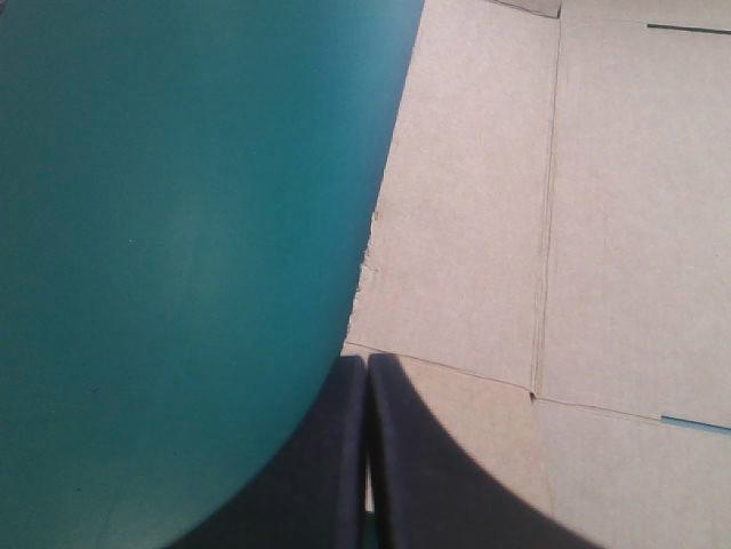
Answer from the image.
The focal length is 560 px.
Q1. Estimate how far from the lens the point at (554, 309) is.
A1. ~29.0 cm

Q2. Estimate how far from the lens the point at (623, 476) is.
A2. ~25.2 cm

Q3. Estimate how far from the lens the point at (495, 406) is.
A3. ~27.0 cm

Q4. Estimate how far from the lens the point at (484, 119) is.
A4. ~35.4 cm

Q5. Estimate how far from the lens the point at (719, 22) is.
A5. ~37.6 cm

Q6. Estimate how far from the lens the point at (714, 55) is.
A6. ~36.1 cm

